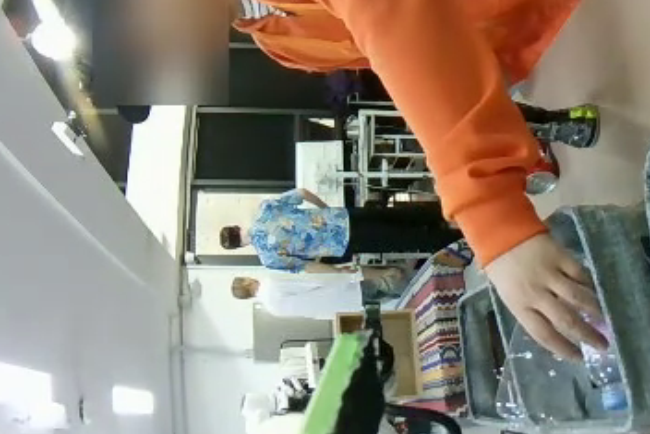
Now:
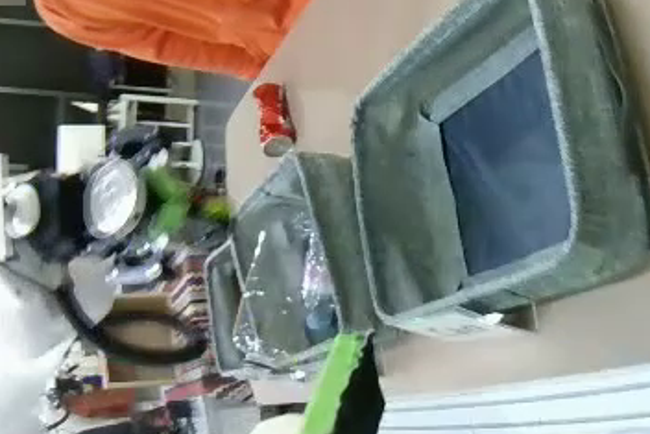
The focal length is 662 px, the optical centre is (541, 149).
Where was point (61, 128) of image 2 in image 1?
[298, 145]
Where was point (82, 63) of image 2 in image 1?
[316, 81]
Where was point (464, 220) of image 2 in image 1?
out of view
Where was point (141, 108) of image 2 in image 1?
[379, 122]
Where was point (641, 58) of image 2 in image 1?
out of view
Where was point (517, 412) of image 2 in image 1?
out of view
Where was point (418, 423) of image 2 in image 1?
out of view
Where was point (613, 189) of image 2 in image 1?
out of view
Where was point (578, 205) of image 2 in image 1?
out of view
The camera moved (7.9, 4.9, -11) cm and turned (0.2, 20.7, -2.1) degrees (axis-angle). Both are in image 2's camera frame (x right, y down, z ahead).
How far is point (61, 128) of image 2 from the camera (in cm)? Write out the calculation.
Match in image 1: (298, 145)
Lens distortion: too large to triangulate
Depth ≈ 467.2 cm
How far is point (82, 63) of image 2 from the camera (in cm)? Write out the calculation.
Match in image 1: (316, 81)
Lens distortion: too large to triangulate
Depth ≈ 489.8 cm
